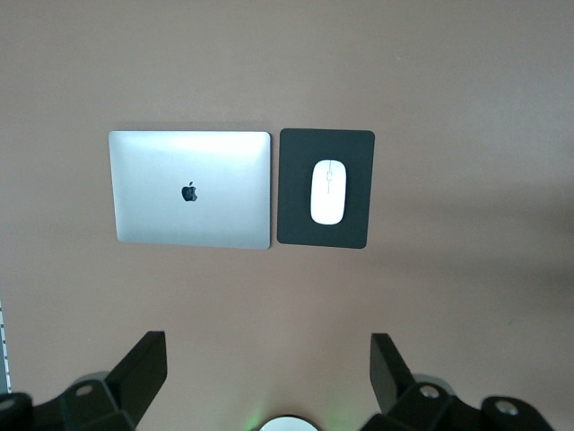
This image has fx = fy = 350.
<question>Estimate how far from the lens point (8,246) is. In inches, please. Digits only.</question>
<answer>28.3</answer>
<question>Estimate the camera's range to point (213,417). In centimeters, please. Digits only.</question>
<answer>74.3</answer>
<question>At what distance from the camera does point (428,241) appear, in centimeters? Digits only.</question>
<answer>61.7</answer>
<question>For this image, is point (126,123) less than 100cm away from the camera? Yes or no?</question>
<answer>yes</answer>
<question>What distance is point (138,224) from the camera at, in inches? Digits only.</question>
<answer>26.4</answer>
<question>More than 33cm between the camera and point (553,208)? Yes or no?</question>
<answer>yes</answer>
